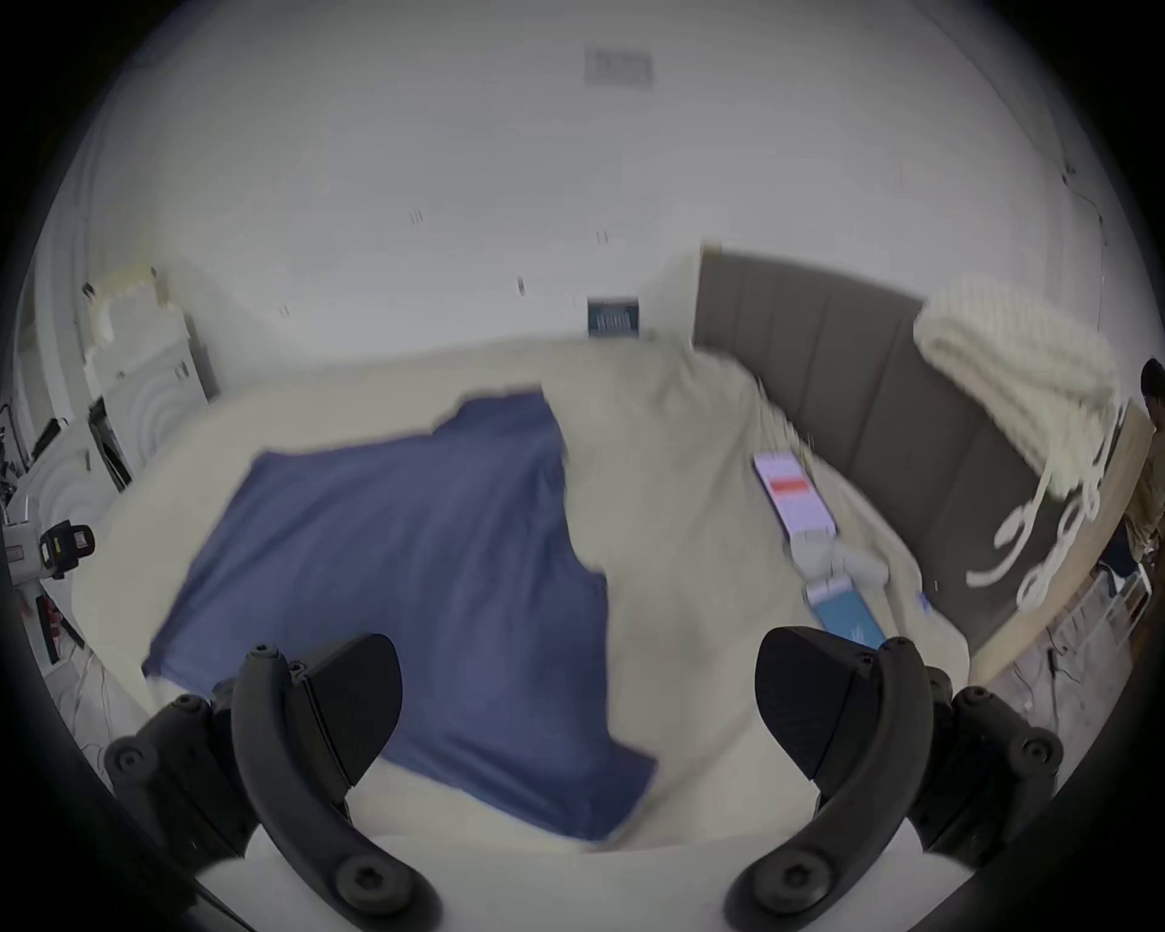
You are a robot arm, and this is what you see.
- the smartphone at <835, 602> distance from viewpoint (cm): 29.9
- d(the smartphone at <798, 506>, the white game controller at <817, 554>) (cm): 10.1
